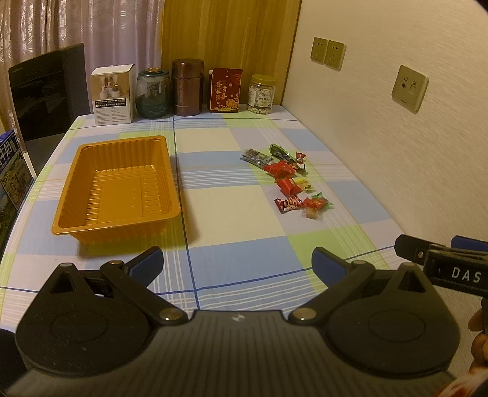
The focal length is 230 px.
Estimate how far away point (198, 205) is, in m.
0.435
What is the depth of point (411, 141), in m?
0.390
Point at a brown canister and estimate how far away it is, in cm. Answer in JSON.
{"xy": [187, 71], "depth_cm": 65.6}
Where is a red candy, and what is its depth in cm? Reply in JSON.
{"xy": [287, 185], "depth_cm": 46.9}
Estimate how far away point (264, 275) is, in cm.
33.6
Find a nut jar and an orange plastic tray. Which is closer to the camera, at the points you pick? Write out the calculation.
Nut jar: at (261, 86), depth ≈ 76.5 cm
Orange plastic tray: at (119, 192), depth ≈ 43.2 cm
Compare the depths: 43.2 < 76.5
Closer: orange plastic tray
